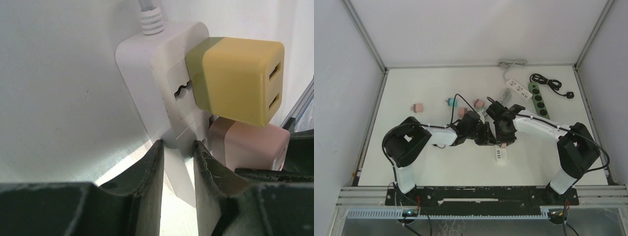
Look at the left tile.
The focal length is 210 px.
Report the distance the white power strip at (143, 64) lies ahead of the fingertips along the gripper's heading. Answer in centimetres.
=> 0.5 centimetres.
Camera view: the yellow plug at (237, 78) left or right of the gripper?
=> Right.
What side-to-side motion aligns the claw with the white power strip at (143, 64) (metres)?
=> Left 0.017 metres.
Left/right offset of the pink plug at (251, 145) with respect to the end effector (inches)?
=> Right 1.7 inches.
